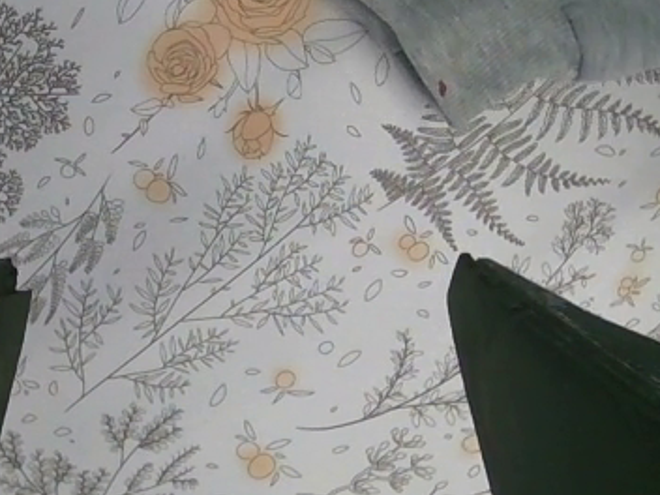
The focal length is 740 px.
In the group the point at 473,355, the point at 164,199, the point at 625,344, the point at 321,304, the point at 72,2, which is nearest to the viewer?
the point at 625,344

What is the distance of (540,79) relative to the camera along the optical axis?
0.299 m

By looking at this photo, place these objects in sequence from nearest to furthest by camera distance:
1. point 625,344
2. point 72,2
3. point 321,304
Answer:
point 625,344 < point 72,2 < point 321,304

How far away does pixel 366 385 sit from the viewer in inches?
12.80

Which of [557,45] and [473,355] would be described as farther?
[557,45]

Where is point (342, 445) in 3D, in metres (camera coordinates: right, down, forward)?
(0.004, 0.086, 0.332)

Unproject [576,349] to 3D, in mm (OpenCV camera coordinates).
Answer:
(32, 13, 100)

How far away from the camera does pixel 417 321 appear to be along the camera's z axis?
320 millimetres

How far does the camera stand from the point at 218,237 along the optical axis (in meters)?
0.297

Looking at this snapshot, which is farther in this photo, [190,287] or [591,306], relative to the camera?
[591,306]

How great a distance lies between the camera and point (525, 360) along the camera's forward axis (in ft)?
0.383

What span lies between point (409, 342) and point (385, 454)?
0.176ft

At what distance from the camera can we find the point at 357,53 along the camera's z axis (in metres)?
0.285

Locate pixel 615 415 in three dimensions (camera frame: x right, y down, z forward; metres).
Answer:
(0.033, 0.019, 0.091)

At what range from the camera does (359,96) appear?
0.950ft

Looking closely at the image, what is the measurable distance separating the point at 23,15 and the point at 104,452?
18.5cm

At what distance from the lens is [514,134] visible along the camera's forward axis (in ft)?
0.995

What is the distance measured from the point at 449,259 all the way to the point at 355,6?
0.362 feet

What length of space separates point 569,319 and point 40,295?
0.237 meters

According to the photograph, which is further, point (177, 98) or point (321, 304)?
point (321, 304)

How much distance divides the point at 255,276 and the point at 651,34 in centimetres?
17.8

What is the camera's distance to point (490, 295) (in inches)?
5.21

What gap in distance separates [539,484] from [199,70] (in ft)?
0.687
